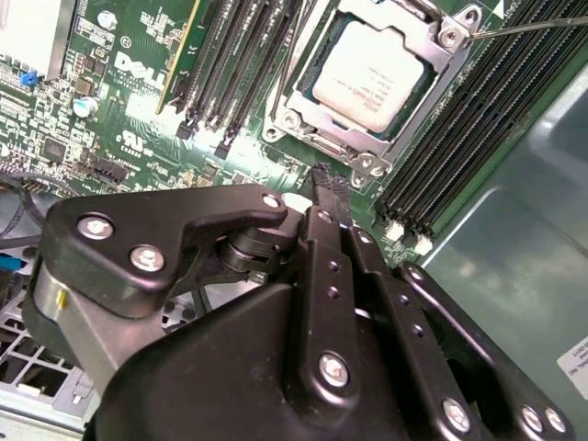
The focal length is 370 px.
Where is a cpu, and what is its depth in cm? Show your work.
Location: (368, 72)
Edges: (332, 50), (408, 97)
Size in the image = sqrt((408 - 332)**2 + (97 - 50)**2) = 89 px
Physical size ~ 4.3 cm
Distance = focal length * physical size / size in the image = 370 * 4.3 / 89 = 17.9 cm
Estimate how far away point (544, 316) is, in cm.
14.3
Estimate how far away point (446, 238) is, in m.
0.218
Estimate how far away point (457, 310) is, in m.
0.109
